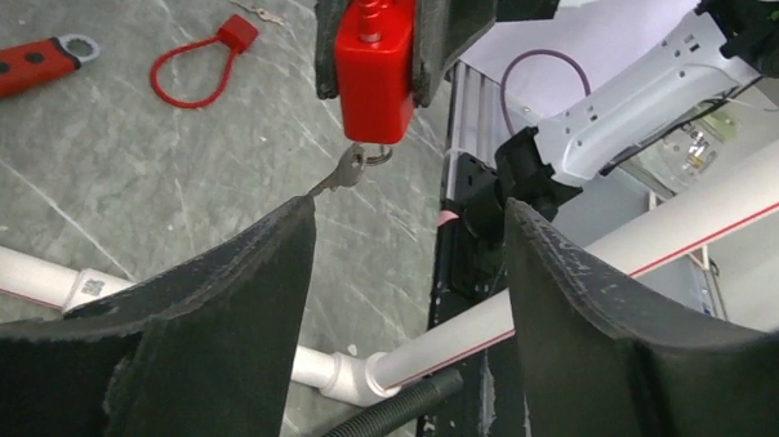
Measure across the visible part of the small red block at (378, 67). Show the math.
Actual size ~ 1.8 cm
Endpoints: (337, 67), (409, 67)
Apparent size = 409 - 337 = 72 px
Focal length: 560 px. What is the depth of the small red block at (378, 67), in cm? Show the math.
Depth = focal length * actual size / apparent size = 560 * 1.8 / 72 = 14.0 cm
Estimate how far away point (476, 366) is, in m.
0.543
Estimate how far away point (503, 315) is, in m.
0.327
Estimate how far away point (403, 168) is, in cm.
64.7
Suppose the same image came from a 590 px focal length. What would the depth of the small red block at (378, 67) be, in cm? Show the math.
Depth = focal length * actual size / apparent size = 590 * 1.8 / 72 = 14.8 cm
